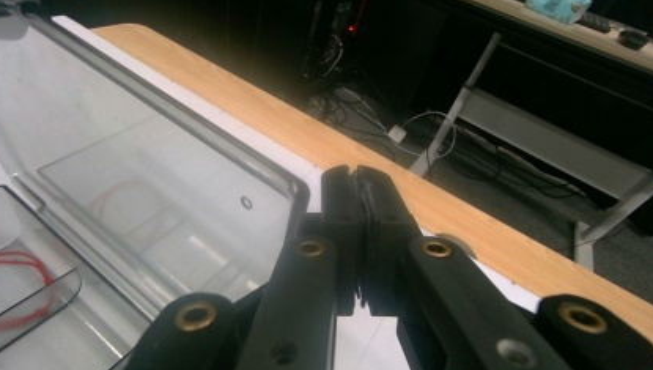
the point at (33, 331) camera distance (metres): 0.18
which farther the point at (92, 265) vs the point at (485, 181): point at (485, 181)
distance between the point at (296, 125) and the point at (92, 265) (metres): 0.26
the point at (592, 235) camera depth (metres): 1.38
closer to viewer the point at (296, 125) vs the point at (562, 139): point at (296, 125)
